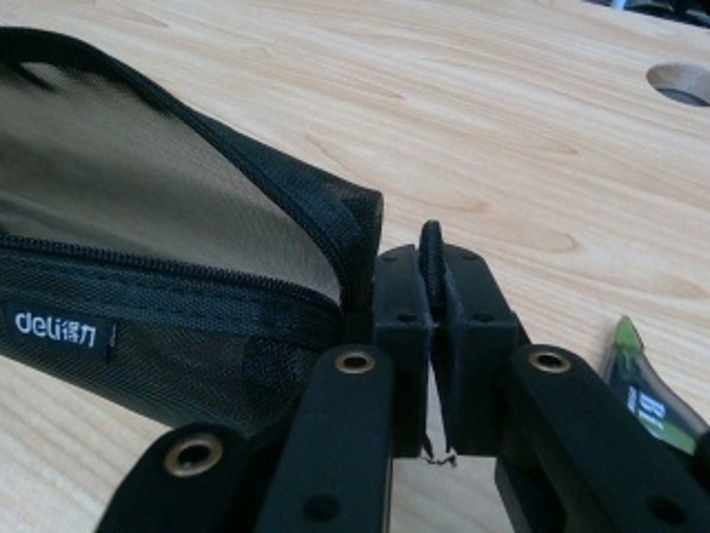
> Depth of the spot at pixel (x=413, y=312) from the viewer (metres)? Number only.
0.081
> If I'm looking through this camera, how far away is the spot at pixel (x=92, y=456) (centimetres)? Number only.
14.8
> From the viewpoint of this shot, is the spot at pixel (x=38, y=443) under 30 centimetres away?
Yes.
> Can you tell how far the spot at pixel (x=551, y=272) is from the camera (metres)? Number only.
0.190
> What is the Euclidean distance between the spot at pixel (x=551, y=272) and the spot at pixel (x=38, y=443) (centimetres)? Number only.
18.7
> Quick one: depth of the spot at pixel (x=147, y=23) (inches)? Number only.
13.2
